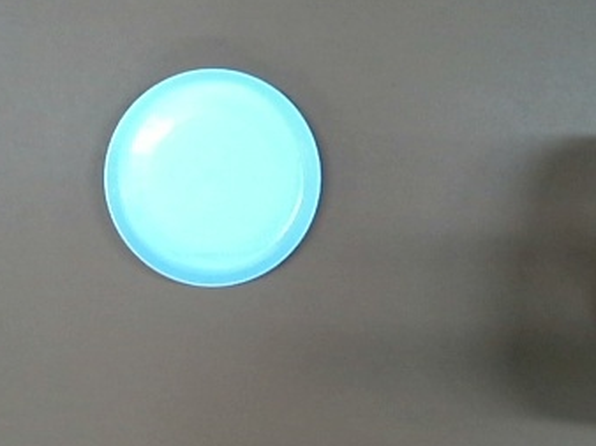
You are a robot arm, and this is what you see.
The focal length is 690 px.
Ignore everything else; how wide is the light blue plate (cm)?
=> ~18.5 cm
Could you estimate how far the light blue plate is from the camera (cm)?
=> ~59.3 cm
